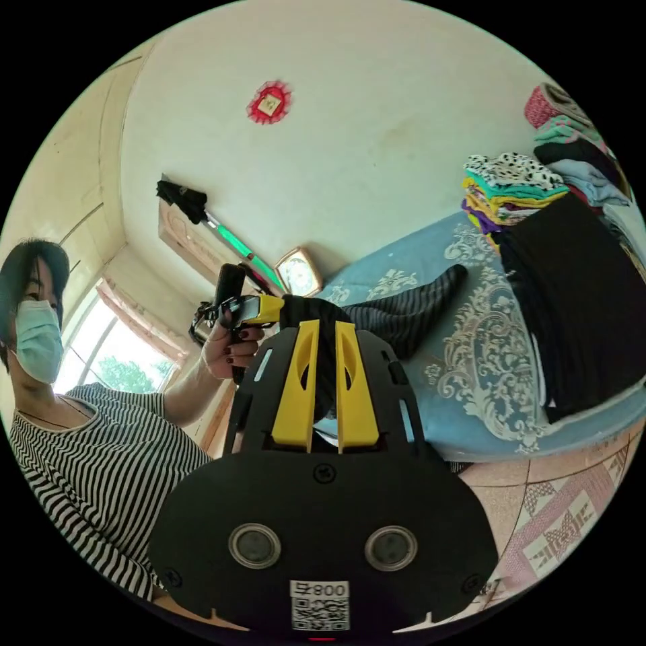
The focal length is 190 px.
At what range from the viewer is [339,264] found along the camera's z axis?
51.12 inches

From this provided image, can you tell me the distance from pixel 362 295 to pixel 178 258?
2454 millimetres

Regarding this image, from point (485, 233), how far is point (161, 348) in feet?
13.145

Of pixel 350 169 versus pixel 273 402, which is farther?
pixel 350 169

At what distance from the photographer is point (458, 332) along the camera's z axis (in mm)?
433

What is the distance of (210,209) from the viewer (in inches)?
45.87

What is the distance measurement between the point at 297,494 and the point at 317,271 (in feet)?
4.444

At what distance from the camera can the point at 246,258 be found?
4.924 ft

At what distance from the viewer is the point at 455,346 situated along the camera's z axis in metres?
0.421

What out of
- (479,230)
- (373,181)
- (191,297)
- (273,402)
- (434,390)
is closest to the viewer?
(273,402)

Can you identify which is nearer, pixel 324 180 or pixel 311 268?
pixel 324 180

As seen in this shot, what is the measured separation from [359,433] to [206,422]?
3.871 meters

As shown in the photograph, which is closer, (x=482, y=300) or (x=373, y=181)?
(x=482, y=300)

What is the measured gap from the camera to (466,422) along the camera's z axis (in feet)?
0.966

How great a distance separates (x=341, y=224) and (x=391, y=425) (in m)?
1.167

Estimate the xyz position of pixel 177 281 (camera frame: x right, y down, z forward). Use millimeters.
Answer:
(-2470, -775, 2500)

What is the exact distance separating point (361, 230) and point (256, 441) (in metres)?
1.161

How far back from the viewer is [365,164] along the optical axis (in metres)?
0.690

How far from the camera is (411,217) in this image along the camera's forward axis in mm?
840

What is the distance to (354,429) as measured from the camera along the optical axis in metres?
0.063

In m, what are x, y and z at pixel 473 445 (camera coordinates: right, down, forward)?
(0.292, 0.233, 0.261)

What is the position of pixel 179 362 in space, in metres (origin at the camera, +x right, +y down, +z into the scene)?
(-2.526, 0.581, 2.636)

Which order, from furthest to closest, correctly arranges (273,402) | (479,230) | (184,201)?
(184,201), (479,230), (273,402)
